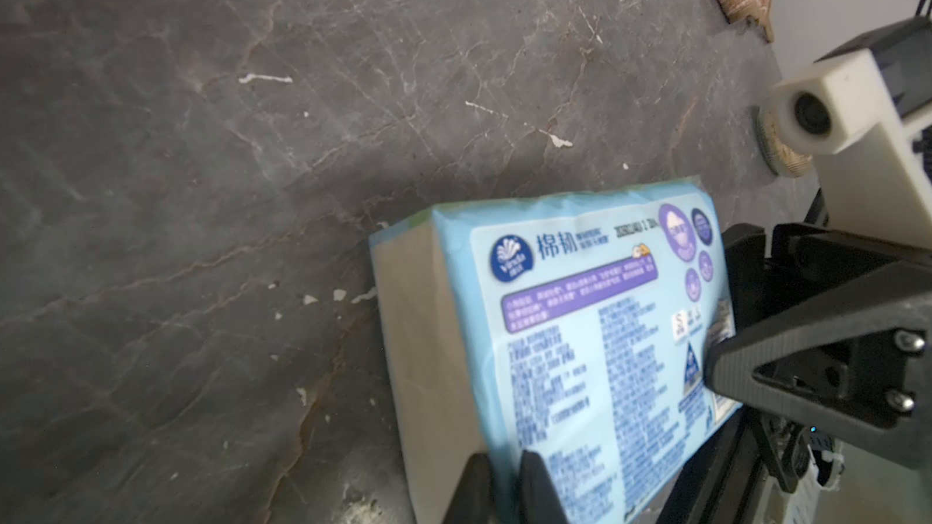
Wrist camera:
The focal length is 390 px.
Query: Before approaching the light blue tissue pack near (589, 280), how far must I move horizontally and vertically to be lined up? Use inches. Round it.
Result: Right: 1 inch and up: 1 inch.
